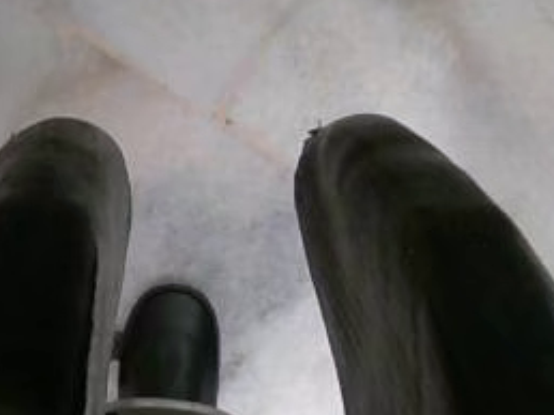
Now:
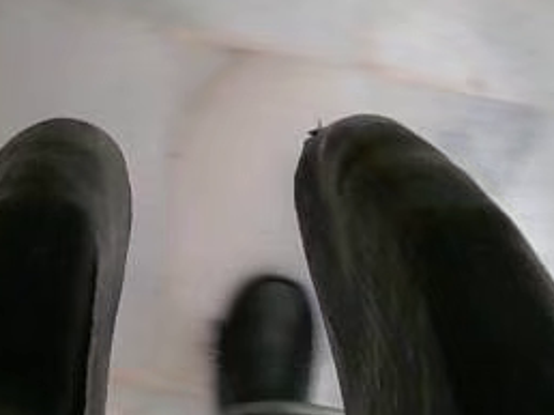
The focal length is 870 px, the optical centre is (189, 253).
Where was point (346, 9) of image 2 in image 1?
[226, 59]
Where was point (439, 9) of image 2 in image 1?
[312, 92]
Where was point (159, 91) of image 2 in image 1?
[22, 69]
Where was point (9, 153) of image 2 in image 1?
on the gripper
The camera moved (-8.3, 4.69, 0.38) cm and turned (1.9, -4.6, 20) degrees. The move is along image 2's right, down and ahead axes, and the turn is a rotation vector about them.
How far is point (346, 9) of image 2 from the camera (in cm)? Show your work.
Same point in image 1: (226, 59)
Lens distortion: small
Corrected for the turn = (226, 59) rotated by (-1.9, 4.6, -20) degrees = (231, 75)
Parallax in x = 231 - 346 = -115 px
Pixels from centre = 231 - 189 = 42 px
Depth = (focal length · move right - pixels from centre · move ahead) / parallax = (870 · (-8.3) - 42 · 0.38) / (-115) = (-7221 - 15.96) / (-115) = -7236.96 / (-115) = 62.9 cm
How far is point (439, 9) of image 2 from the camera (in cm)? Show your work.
Same point in image 1: (312, 92)
Lens distortion: small
Corrected for the turn = (312, 92) rotated by (-1.9, 4.6, -20) degrees = (323, 75)
Parallax in x = 323 - 439 = -116 px
Pixels from centre = 323 - 189 = 134 px
Depth = (focal length · move right - pixels from centre · move ahead) / parallax = (870 · (-8.3) - 134 · 0.38) / (-116) = (-7221 - 50.92) / (-116) = -7271.92 / (-116) = 62.7 cm
